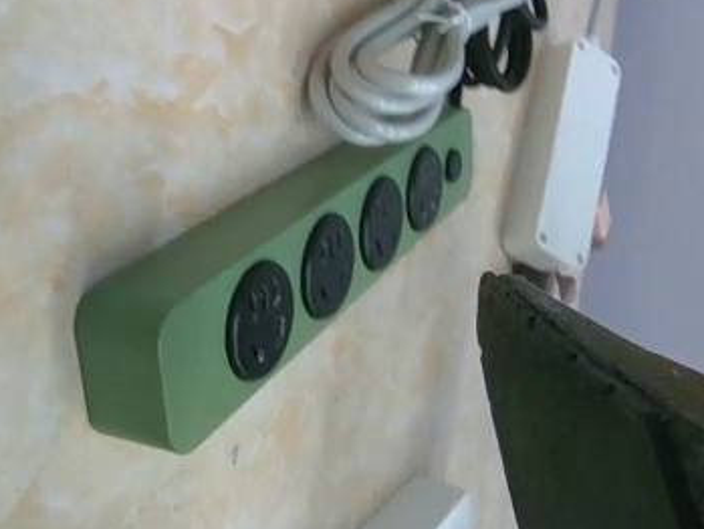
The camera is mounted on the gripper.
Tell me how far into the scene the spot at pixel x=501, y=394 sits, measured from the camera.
0.142 m.
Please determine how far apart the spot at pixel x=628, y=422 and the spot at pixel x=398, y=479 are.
0.390 m.
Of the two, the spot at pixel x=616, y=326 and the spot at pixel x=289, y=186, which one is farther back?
The spot at pixel x=616, y=326.
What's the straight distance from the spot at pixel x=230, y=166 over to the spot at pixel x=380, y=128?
0.060 m.
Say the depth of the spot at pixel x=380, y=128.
0.318 m.
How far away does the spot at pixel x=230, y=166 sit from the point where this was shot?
0.291 m.
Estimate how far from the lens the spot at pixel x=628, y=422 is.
0.101 m.
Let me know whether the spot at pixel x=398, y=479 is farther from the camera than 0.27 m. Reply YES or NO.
YES.
